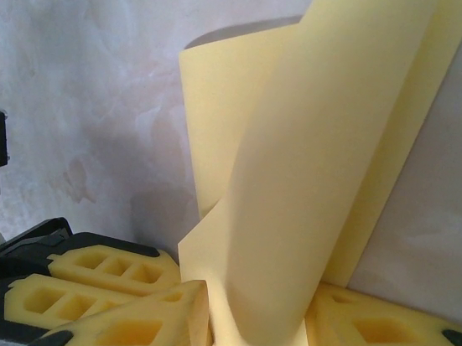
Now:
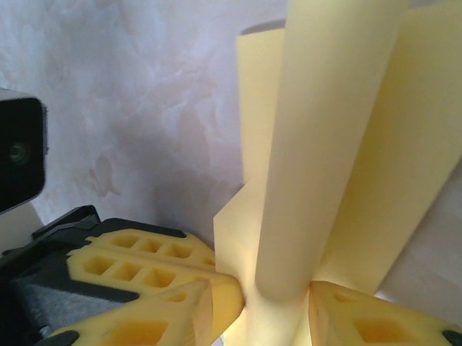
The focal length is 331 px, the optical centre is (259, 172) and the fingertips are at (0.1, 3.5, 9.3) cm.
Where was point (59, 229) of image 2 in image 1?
[22, 244]
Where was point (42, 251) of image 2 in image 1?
out of view
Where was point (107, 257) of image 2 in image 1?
[56, 289]
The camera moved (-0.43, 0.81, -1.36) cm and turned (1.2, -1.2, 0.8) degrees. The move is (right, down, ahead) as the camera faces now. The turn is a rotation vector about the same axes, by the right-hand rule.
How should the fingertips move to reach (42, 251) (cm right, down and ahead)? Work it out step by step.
Same point in image 1: out of view, so can't triangulate
Estimated depth ~ 13.1 cm
Right of the camera = (x - centre x) * depth / focal length = (42 - 259) * 13.1 / 331 = -8.6 cm
Down from the camera = (y - centre y) * depth / focal length = (251 - 172) * 13.1 / 331 = 3.1 cm
From the fingertips = (right, down, depth) - fingertips = (-8.6, 3.1, 13.1) - (0.1, 3.5, 9.3) = (-8.7, -0.4, 3.8) cm
Between the fingers? no
